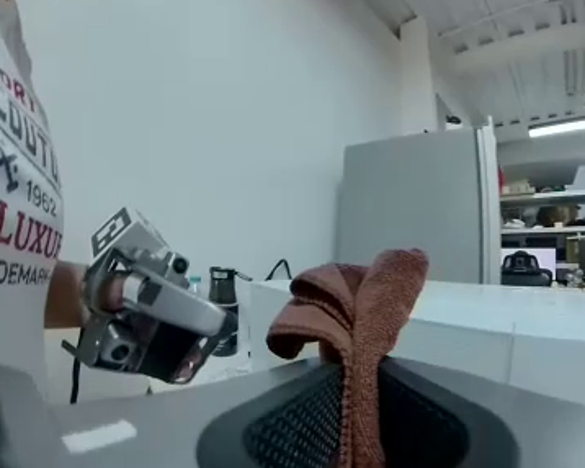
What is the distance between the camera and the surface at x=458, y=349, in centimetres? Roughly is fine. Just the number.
14
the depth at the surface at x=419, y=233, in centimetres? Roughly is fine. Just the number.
70
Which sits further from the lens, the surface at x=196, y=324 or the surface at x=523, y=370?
surface at x=196, y=324
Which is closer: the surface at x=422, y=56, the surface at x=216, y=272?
surface at x=216, y=272
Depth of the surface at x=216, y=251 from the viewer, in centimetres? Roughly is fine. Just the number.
79
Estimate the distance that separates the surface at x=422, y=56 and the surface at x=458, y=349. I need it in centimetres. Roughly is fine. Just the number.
189
